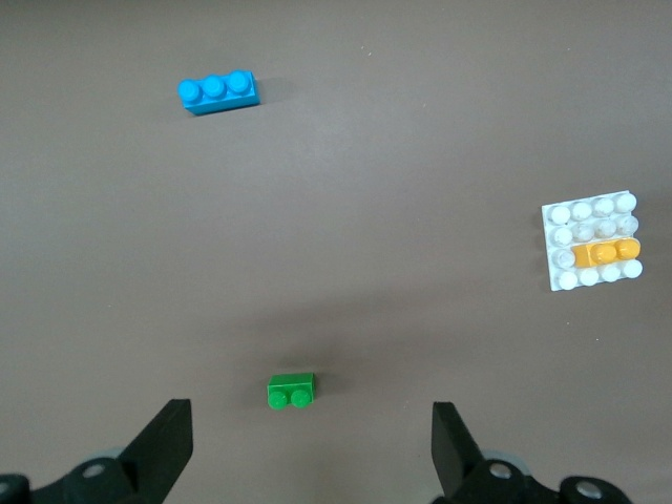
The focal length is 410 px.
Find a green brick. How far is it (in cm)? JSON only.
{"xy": [288, 389], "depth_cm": 56.2}
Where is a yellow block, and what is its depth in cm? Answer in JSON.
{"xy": [601, 252], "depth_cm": 53.8}
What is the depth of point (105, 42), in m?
0.542
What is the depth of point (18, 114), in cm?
55.1
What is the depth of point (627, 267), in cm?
57.4
